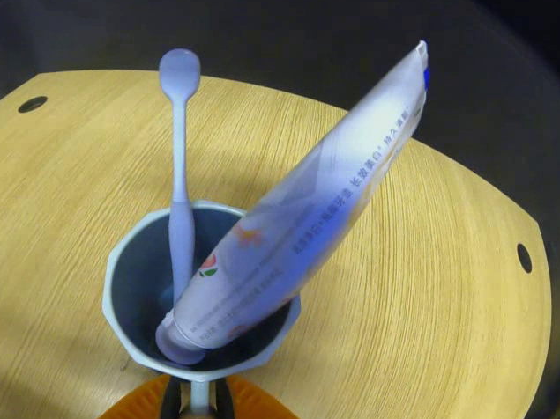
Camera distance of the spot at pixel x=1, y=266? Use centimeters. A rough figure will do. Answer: ~16 cm
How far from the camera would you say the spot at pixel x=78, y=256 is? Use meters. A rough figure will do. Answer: ~0.19 m
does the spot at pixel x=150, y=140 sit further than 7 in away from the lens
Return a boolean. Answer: True
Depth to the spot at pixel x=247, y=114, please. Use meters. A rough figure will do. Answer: ~0.35 m
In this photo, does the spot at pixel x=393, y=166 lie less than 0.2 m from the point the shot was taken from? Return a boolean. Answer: False
